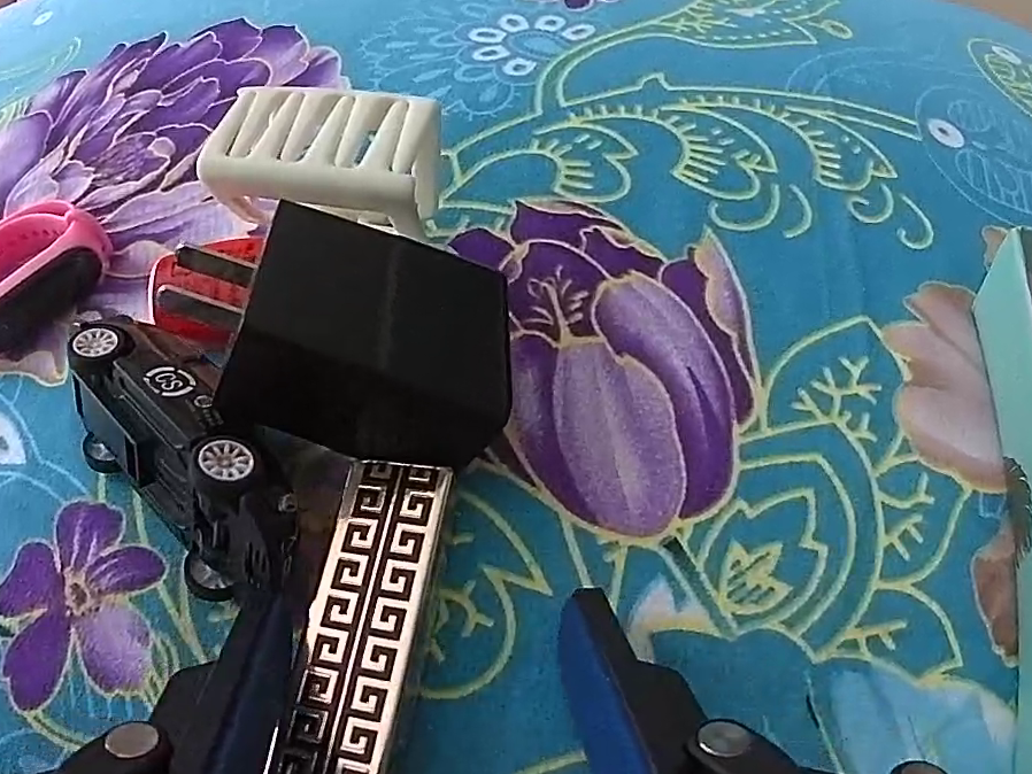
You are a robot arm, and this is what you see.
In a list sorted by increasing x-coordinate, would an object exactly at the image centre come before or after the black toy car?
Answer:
after
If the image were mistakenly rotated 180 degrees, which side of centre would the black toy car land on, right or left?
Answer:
right
